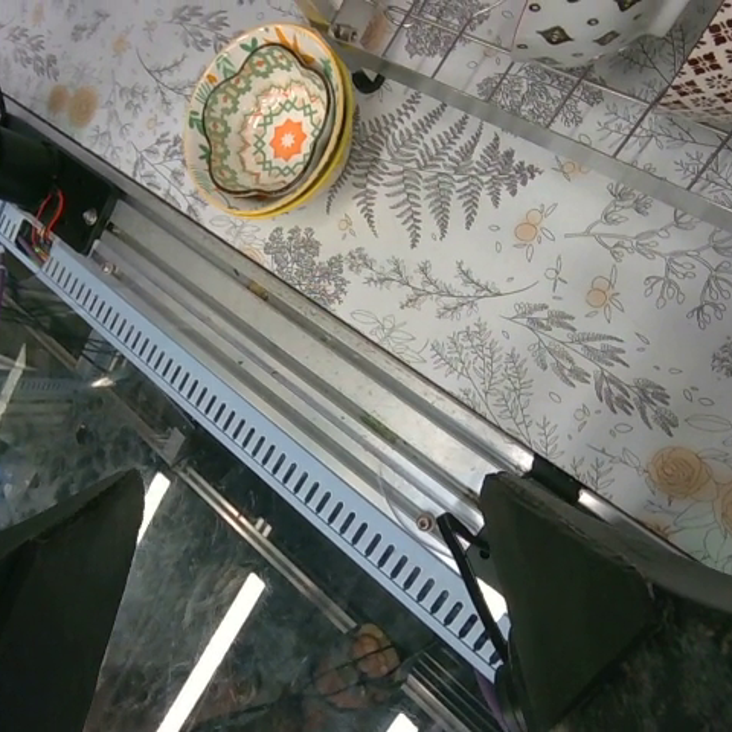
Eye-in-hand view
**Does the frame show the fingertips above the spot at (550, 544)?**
Yes

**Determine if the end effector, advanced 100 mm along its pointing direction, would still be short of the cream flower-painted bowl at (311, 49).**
Yes

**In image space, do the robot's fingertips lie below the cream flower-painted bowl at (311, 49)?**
Yes

